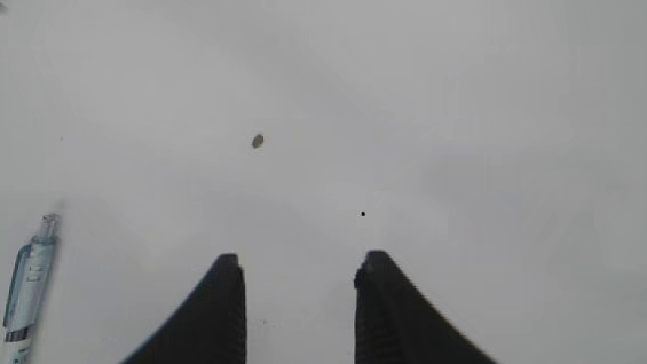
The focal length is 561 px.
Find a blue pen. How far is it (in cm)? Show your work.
Position in the image: (22, 322)
Edge pixels: (4, 325), (34, 333)
Span in pixels = √((34 − 4)² + (333 − 325)²) = 31 px
Real span ≈ 1.5 cm
Depth = focal length × real span / span in pixels = 561 × 1.5 / 31 = 27.1 cm
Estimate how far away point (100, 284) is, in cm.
28.0
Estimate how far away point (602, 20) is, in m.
0.273
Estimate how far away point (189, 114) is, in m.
0.272
